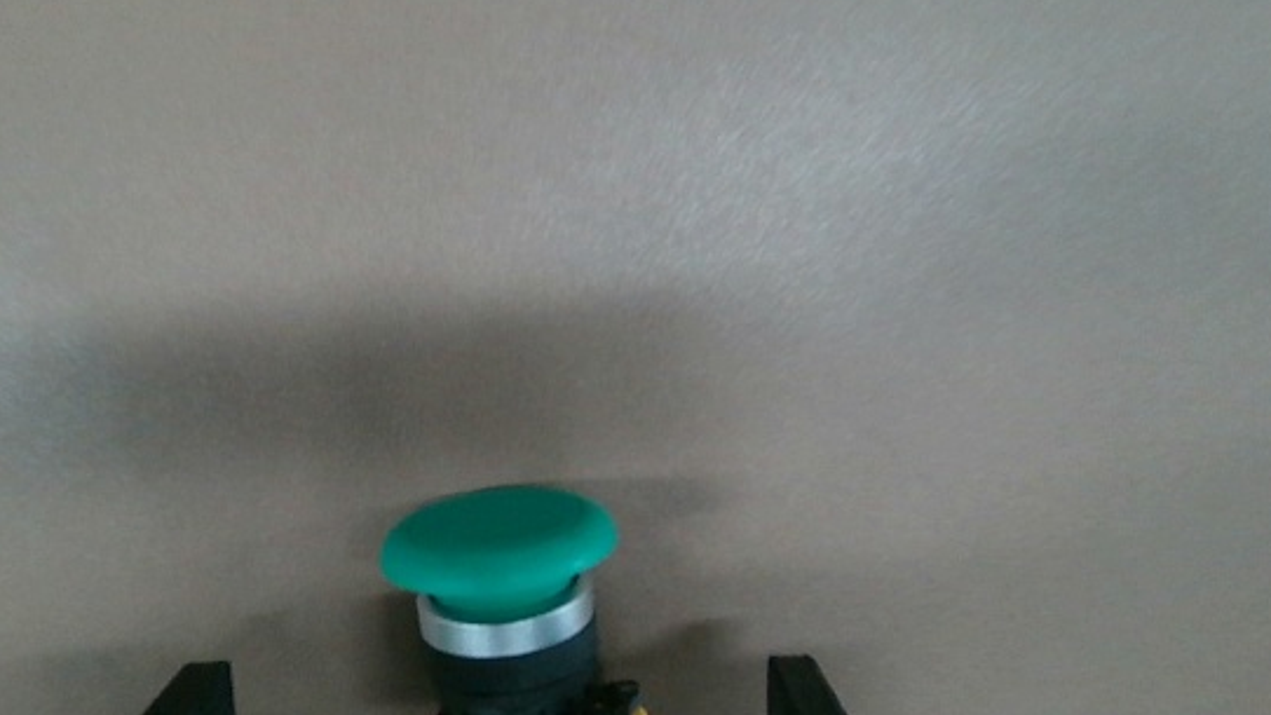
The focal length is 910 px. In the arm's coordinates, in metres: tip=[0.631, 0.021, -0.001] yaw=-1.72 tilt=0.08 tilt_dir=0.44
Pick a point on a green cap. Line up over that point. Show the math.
Green cap: pixel (495, 554)
Where the gripper would land: (501, 676)
Error right in the picture ~ 0.001 m
Error up in the picture ~ 0.027 m
Picture right, in the arm's axes = (cos(yaw), sin(yaw)) = (cos(-1.72), sin(-1.72)) = (-0.149, -0.989)
Picture up, in the arm's axes = (-sin(yaw), cos(yaw)) = (0.989, -0.149)
Move = error right * picture right + error up * picture up = 0.001 * (-0.149, -0.989) + 0.027 * (0.989, -0.149) = (0.027, -0.005) m
Goal = tip + move = (0.631, 0.021) + (0.027, -0.005) = (0.658, 0.016) m
Distance to move = sqrt(0.027**2 + (-0.005)**2) = 0.027 m
Lined up to begin with (within 0.02 m)? 0.027 >= 0.02, so no
